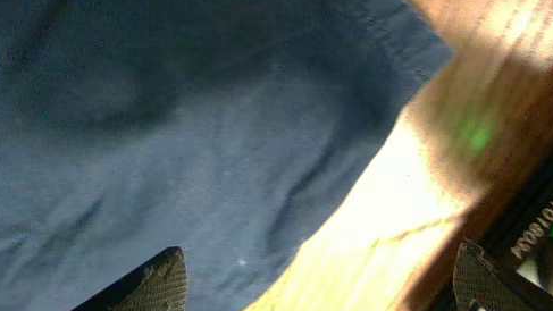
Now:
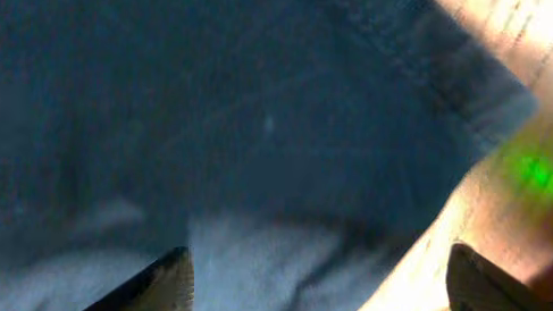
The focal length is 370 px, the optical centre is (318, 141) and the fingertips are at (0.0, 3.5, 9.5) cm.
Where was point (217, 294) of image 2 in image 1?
[229, 199]
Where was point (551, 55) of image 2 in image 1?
[473, 35]
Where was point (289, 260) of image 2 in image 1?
[284, 171]
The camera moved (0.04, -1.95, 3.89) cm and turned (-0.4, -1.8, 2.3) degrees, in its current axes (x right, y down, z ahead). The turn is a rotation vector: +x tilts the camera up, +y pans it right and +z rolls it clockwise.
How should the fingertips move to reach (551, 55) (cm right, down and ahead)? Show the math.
Same point in image 1: (473, 35)
Lens distortion: small
Corrected for the turn = (473, 35) rotated by (0.4, 1.8, -2.3) degrees = (483, 24)
Parallax in x = 483 - 551 = -68 px
Pixels from centre = 483 - 318 = 165 px
Depth = (focal length * move right - pixels from centre * move ahead) / parallax = (370 * 0.04 - 165 * 3.89) / (-68) = (14.8 - 641.85) / (-68) = -627.05 / (-68) = 9.2 cm
Right of the camera = (x - centre x) * depth / focal length = (551 - 318) * 9.2 / 370 = 5.8 cm
Down from the camera = (y - centre y) * depth / focal length = (55 - 141) * 9.2 / 370 = -2.1 cm
Offset = (right, down, depth) - fingertips = (5.8, -2.1, 9.2) - (0.0, 3.5, 9.5) = (5.8, -5.6, -0.3) cm
Between the fingers? no
